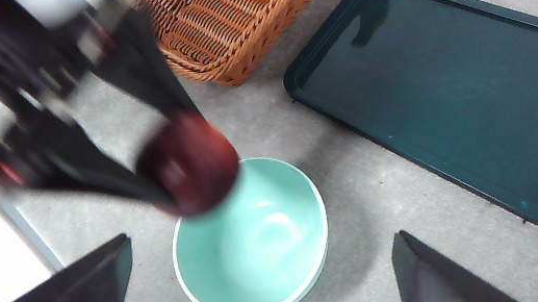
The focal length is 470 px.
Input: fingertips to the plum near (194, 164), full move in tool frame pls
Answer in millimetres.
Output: left: 34 mm, down: 25 mm and forward: 106 mm
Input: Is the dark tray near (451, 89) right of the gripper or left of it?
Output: right
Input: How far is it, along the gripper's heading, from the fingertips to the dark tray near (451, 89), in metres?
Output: approximately 0.279 m
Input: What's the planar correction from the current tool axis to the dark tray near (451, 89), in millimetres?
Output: right: 159 mm and down: 35 mm
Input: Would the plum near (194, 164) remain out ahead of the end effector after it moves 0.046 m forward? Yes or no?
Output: yes
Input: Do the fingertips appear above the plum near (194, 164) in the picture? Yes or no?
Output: no
